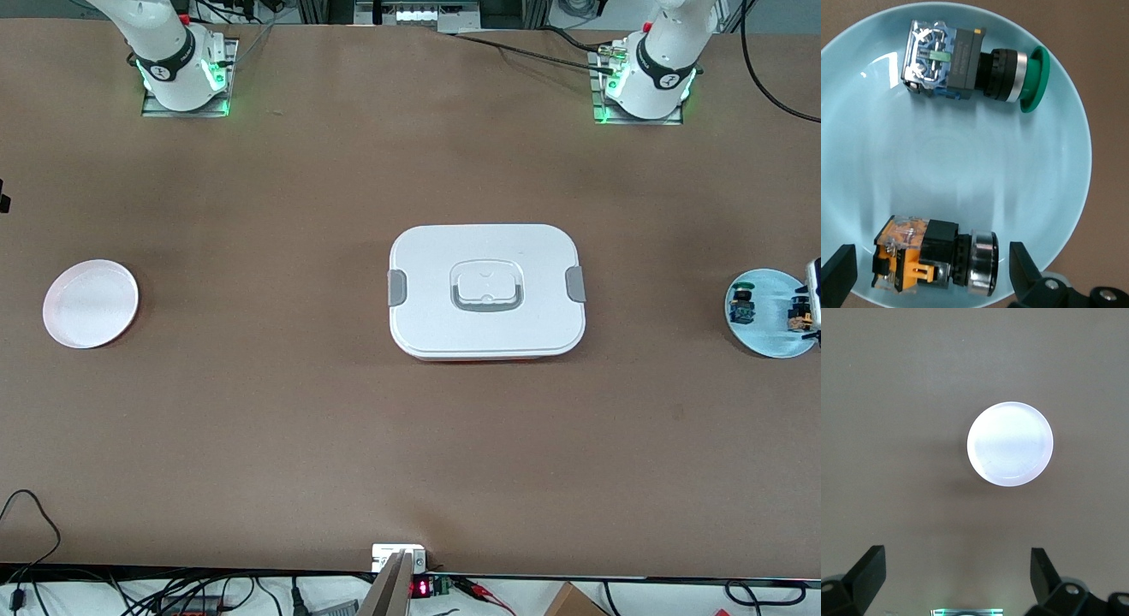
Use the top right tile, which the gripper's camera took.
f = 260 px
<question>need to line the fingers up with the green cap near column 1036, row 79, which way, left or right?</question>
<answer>Right</answer>
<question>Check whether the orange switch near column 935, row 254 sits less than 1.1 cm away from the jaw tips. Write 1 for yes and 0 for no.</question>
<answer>0</answer>
